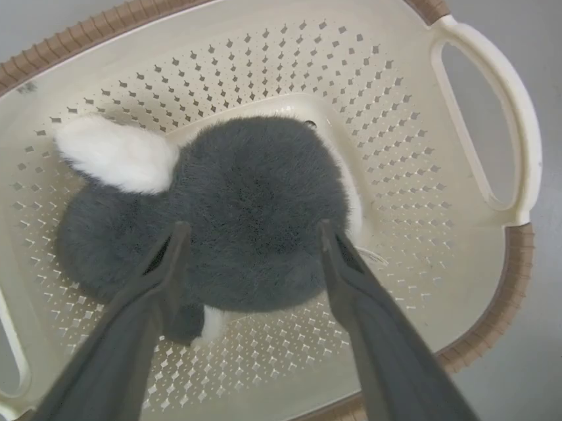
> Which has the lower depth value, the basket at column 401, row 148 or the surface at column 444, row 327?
The surface at column 444, row 327.
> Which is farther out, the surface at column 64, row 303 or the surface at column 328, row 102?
The surface at column 328, row 102.
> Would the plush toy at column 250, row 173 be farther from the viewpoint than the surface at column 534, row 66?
Nope.
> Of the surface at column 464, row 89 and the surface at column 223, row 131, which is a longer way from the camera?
The surface at column 464, row 89.
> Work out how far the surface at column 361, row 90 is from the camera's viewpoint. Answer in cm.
25.3 cm.
